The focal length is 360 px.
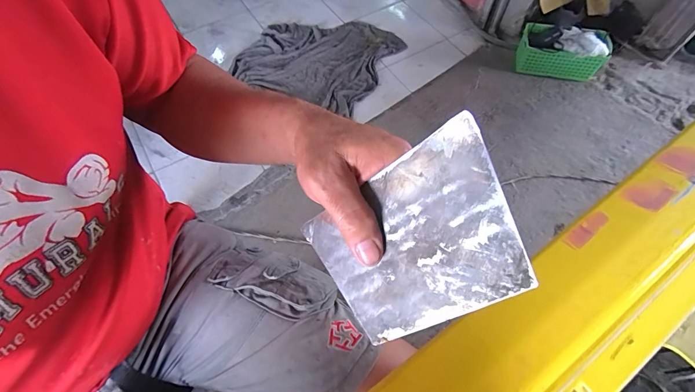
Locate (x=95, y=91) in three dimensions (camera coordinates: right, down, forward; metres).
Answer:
(-0.164, -0.068, 0.232)

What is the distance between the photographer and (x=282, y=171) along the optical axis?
3.725 feet

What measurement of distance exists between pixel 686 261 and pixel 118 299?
0.50m

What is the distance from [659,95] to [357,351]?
1.67m

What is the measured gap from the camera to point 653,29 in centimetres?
148.2

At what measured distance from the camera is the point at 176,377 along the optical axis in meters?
0.44

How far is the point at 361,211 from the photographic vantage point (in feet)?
0.72

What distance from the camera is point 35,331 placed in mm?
254

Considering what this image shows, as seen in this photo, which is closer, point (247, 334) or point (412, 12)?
point (247, 334)

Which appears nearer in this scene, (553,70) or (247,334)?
(247,334)

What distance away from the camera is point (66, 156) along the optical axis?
23.0cm

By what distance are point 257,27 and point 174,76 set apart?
1375 millimetres

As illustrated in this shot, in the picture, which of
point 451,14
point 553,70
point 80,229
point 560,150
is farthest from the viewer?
point 451,14

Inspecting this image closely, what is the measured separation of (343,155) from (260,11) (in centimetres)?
165.5

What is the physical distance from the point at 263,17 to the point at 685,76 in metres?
1.79

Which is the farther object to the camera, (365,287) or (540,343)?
(540,343)

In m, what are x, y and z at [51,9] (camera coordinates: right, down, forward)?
(-0.163, -0.103, 0.196)

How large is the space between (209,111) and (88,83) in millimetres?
120

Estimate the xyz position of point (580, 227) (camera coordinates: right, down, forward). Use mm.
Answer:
(215, 29, 328)

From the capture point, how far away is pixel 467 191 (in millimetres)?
198

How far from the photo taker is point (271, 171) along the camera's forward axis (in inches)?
44.96

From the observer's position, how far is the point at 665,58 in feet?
4.84

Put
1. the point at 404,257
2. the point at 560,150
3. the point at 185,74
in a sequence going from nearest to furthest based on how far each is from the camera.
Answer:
the point at 404,257 → the point at 185,74 → the point at 560,150
